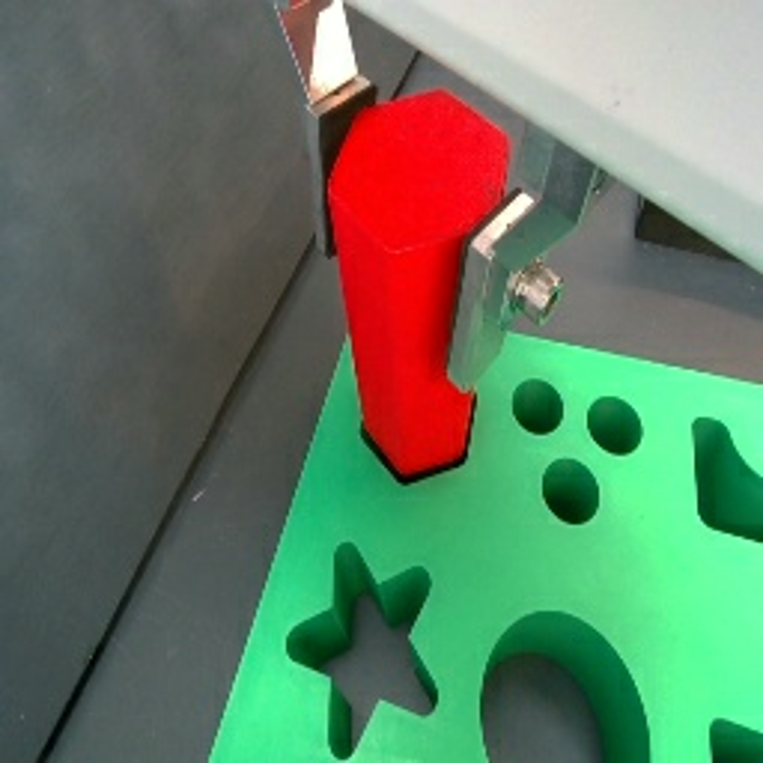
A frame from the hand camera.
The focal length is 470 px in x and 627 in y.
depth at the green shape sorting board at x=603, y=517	0.180 metres
